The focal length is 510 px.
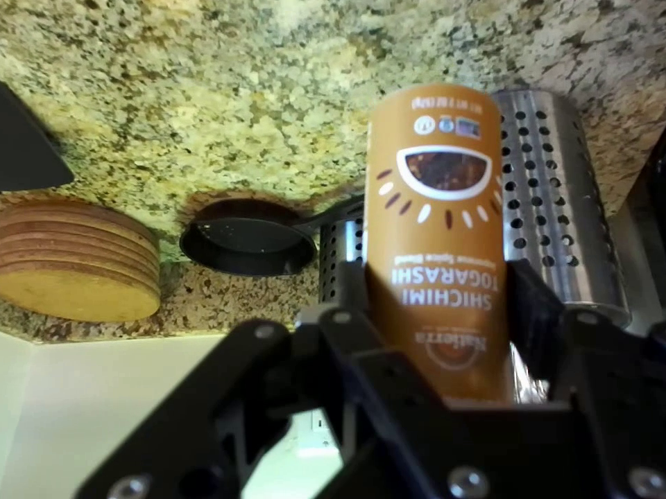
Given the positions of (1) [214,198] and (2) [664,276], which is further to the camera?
(1) [214,198]

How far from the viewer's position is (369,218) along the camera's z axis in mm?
163

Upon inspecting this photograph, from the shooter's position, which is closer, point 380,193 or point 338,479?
point 338,479

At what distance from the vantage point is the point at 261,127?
1.463 feet

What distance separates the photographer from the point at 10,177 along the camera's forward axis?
0.478 metres

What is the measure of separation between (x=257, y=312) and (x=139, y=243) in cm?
16.5

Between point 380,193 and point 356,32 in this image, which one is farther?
point 356,32

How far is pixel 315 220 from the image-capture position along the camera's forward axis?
53.9cm

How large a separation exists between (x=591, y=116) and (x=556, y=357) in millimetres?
370

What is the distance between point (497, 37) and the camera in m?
0.354

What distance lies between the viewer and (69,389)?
2.260 feet

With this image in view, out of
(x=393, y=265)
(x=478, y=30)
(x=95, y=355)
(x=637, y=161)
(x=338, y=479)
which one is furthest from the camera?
(x=95, y=355)

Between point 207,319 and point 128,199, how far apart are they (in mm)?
187

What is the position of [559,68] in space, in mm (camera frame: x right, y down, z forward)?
(170, -137, 379)

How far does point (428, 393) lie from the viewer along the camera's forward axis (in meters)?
0.091

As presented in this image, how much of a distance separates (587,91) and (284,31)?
0.242 meters

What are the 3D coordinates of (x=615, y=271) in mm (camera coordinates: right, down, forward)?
(190, 15, 338)

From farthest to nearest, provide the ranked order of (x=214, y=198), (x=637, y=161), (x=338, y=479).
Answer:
(x=214, y=198) → (x=637, y=161) → (x=338, y=479)

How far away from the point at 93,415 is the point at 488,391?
0.659 meters

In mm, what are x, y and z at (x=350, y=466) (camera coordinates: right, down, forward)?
(3, 36, 83)

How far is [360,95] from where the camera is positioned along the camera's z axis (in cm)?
40.8

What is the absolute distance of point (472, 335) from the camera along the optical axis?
14.0 cm

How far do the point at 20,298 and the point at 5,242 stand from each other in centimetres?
8.9
